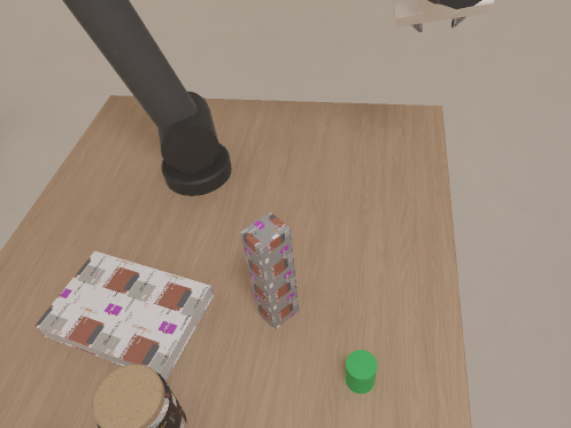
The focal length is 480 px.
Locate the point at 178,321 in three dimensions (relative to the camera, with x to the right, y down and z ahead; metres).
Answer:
(-0.146, 0.147, 0.648)

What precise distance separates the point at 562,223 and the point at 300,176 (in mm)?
1378

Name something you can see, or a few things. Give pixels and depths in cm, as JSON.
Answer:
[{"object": "box", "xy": [271, 269], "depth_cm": 56.5}, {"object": "cylinder", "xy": [361, 371], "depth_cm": 56.4}, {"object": "jar", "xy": [139, 414], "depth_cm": 48.3}, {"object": "book", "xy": [126, 312], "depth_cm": 66.5}]

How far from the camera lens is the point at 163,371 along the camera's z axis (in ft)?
2.010

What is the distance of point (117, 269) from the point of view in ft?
2.357

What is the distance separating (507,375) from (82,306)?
1.256 metres

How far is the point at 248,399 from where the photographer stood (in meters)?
0.595

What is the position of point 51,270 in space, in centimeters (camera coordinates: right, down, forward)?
(-37.5, 9.0, 76.1)

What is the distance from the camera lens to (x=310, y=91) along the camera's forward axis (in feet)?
8.247

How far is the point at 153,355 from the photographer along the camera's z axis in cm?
61.8

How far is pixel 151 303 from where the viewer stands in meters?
0.672

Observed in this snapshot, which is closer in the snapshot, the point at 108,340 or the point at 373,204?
the point at 108,340

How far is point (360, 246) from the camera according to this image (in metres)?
0.748

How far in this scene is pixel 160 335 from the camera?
63.6 cm

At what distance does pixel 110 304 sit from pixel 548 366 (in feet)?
4.343

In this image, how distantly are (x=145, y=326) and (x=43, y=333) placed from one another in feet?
0.514
